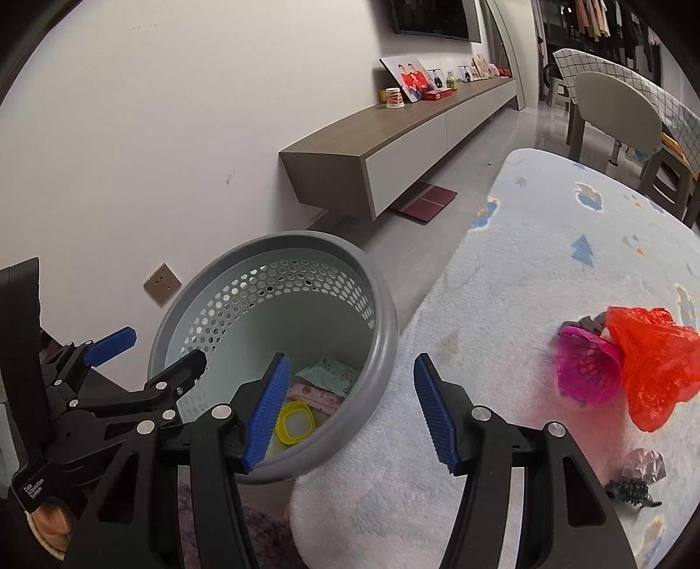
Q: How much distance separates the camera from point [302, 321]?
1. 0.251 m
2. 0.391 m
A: 2
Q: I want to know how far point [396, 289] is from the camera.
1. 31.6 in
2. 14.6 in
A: 1
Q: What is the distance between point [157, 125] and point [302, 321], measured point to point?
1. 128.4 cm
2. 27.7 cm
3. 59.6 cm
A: 3
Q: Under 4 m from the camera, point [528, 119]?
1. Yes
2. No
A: 1
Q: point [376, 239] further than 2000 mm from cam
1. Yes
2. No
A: 2
